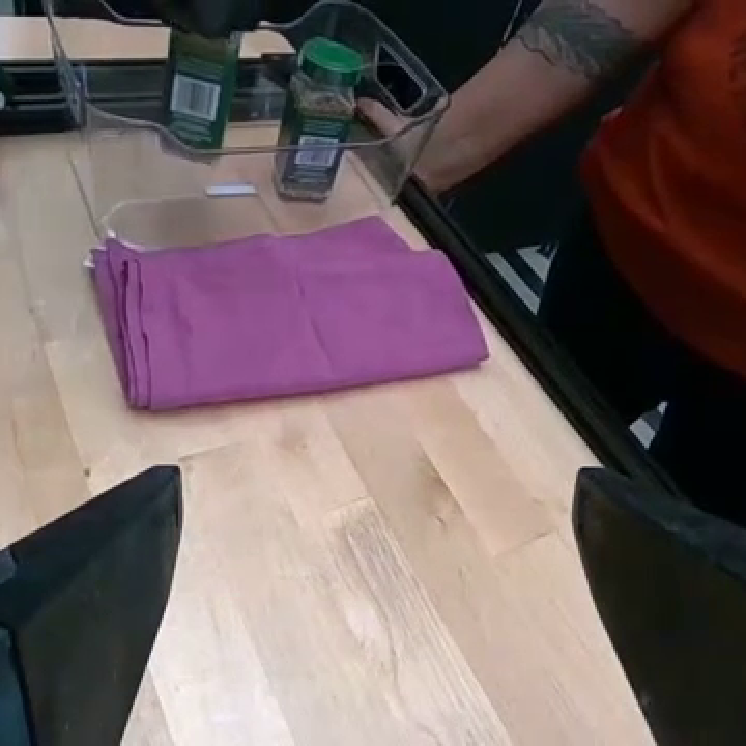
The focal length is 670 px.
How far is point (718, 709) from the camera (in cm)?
7.3
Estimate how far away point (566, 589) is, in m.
0.36
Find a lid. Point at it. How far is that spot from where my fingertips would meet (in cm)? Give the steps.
Where the fingertips would meet: pixel (380, 491), depth ≈ 10.9 cm
Lid: pixel (332, 61), depth ≈ 46.0 cm
Forward = object depth - fingertip depth = 46.0 - 10.9 = 35.1 cm
Right of the fingertips ≈ 0.2 cm
Down from the fingertips ≈ -23.6 cm
Total distance = sqrt(forward^2 + right^2 + down^2) = sqrt(35.1^2 + 0.2^2 + (-23.6)^2) = 42.3 cm
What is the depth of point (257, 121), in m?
0.60
